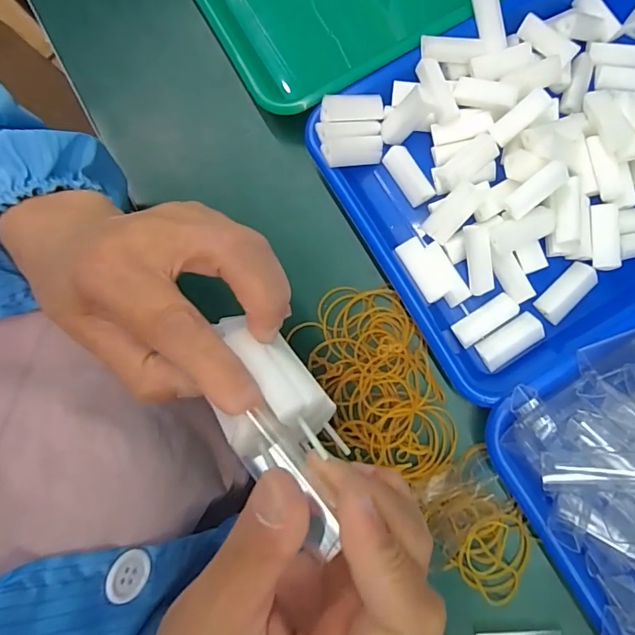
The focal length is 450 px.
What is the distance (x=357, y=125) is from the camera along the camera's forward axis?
0.313 m

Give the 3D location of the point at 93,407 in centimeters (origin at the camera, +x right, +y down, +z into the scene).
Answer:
(-10.5, 4.0, 25.6)

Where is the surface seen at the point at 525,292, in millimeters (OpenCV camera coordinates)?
(144, -18, 289)

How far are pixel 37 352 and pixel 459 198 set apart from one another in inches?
9.64

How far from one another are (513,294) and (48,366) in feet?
0.872

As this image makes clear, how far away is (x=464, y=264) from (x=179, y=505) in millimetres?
224

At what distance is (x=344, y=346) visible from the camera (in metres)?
0.323

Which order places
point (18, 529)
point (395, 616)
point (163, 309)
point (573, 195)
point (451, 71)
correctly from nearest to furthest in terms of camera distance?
point (395, 616), point (163, 309), point (18, 529), point (573, 195), point (451, 71)

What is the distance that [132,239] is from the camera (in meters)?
0.196

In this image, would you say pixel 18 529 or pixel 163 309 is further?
pixel 18 529

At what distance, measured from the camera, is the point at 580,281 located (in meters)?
0.282

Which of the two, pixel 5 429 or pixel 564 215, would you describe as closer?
pixel 5 429

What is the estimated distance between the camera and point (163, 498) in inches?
10.64

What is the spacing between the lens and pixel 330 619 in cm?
15.9

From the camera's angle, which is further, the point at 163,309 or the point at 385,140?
the point at 385,140

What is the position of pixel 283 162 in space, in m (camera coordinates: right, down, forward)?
(-0.024, -0.127, 0.358)

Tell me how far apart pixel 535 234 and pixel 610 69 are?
0.157 m

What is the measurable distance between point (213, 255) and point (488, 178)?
0.215 m

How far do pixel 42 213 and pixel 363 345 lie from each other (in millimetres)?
196

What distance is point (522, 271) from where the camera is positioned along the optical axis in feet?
0.940

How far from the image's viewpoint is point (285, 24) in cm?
49.7

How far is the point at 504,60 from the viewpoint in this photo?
0.288 metres

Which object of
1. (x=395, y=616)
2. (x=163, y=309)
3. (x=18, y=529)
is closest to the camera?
(x=395, y=616)
